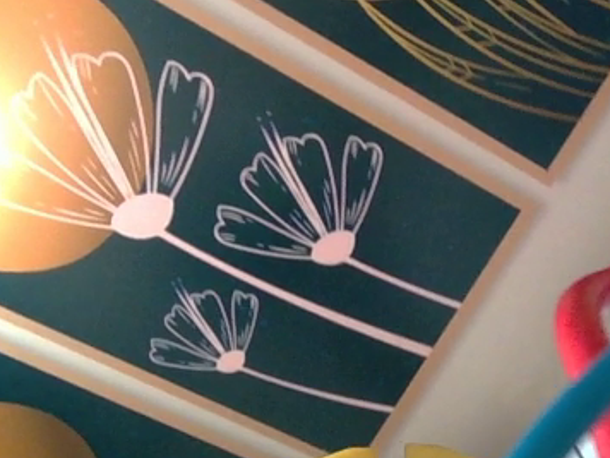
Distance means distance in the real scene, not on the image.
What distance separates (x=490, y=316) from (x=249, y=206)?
25.1 centimetres

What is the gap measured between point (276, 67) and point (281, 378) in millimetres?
291

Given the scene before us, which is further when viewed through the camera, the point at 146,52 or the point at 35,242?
the point at 35,242

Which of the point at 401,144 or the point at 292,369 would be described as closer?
the point at 401,144

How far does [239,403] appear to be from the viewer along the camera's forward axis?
667 mm

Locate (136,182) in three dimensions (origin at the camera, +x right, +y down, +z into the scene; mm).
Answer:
(-145, -40, 606)

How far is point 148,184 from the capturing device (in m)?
0.606

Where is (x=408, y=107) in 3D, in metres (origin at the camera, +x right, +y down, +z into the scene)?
(0.091, -0.106, 0.586)

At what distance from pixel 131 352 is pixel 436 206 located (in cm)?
31.5

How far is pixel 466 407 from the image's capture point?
0.662m

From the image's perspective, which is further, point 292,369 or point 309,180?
point 292,369

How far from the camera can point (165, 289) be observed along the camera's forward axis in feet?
2.080

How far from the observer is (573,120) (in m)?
0.585

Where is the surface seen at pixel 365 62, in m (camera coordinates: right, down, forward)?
(0.052, -0.142, 0.575)

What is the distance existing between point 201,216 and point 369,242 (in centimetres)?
15.2

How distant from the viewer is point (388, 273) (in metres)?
0.628

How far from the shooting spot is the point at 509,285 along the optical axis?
0.627 meters

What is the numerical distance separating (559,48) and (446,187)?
0.511 ft

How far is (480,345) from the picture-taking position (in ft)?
2.115

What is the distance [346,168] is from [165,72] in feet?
0.567

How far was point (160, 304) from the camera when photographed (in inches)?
25.13
